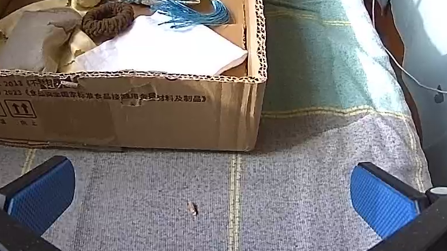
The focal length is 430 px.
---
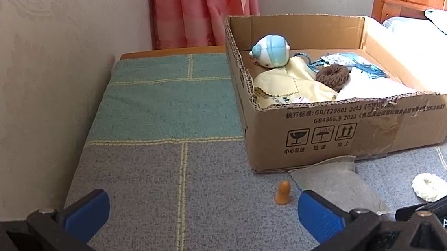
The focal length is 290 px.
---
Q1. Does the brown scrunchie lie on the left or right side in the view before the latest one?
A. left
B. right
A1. A

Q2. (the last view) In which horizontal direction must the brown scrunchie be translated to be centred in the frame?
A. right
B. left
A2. B

